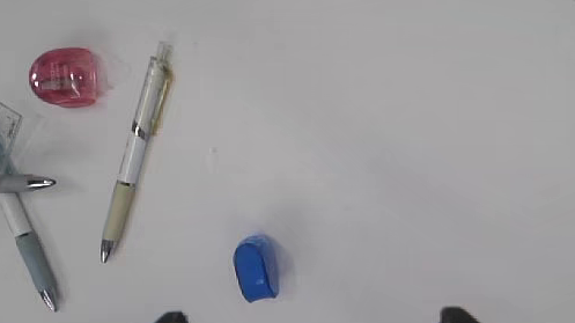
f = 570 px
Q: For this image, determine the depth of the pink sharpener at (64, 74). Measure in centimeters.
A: 36.7
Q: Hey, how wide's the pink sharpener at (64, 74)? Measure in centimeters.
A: 4.2
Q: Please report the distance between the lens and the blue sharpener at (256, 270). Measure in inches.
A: 13.2
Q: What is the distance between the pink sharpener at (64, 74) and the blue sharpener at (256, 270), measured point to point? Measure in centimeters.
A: 17.9
